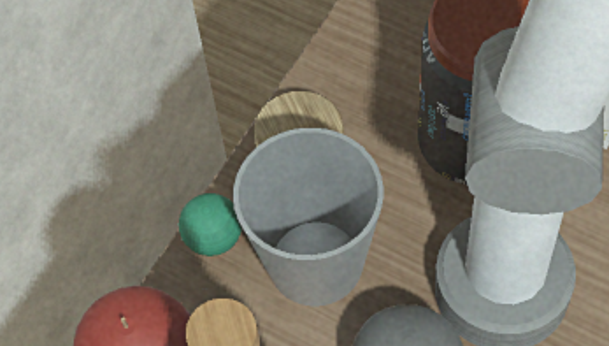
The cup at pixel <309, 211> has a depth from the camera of 795 millimeters.
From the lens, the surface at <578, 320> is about 766 millimeters away.
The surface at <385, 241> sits 799 millimeters from the camera.
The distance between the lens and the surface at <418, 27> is 879 millimeters.
